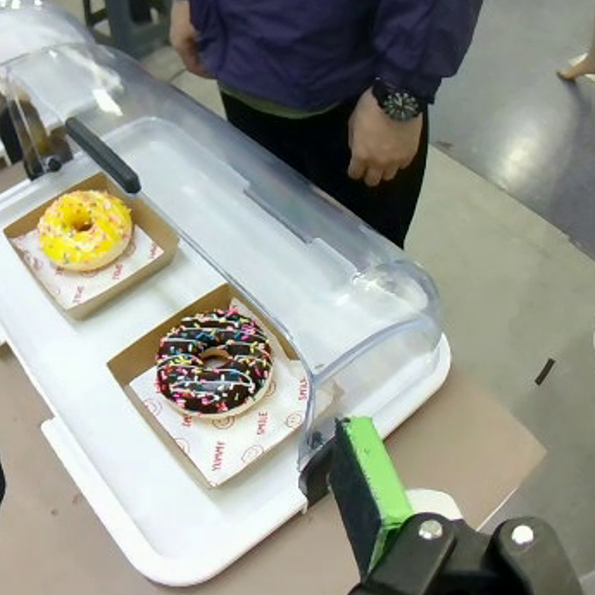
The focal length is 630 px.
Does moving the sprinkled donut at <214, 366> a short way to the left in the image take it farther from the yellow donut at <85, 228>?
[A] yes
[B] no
[B]

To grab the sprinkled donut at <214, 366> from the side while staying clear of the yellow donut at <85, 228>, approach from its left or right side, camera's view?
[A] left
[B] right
[B]

